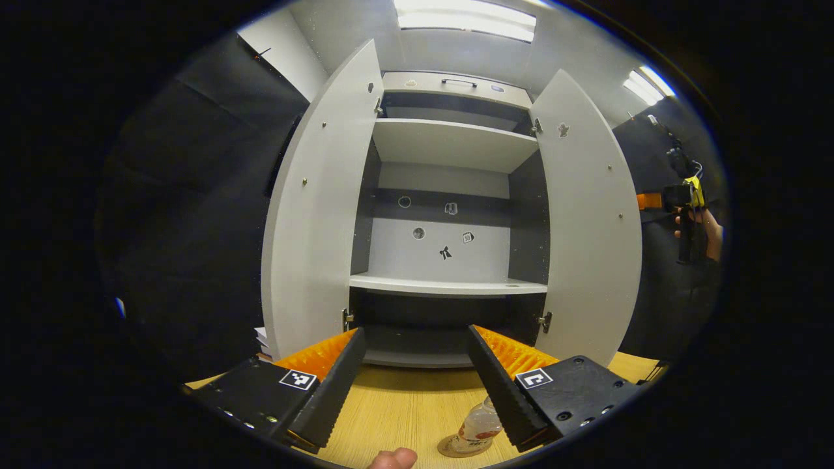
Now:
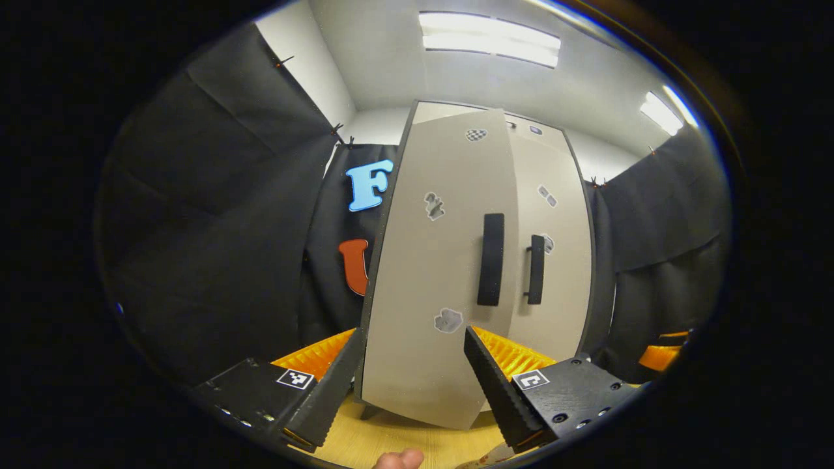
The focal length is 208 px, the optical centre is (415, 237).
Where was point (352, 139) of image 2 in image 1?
hidden
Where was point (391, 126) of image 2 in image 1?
hidden
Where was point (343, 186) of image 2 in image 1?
hidden
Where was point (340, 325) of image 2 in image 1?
hidden
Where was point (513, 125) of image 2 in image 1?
[477, 86]
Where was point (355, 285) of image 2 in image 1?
hidden
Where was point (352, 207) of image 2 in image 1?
hidden
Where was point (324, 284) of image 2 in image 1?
hidden
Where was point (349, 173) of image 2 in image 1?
hidden
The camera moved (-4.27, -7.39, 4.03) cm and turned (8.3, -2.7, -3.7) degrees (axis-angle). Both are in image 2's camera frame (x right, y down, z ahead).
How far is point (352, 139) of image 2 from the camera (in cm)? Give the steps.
Same point in image 1: hidden, so can't triangulate
Estimated depth ≈ 118.6 cm
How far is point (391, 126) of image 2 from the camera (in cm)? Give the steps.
Same point in image 1: hidden, so can't triangulate
Estimated depth ≈ 188.1 cm
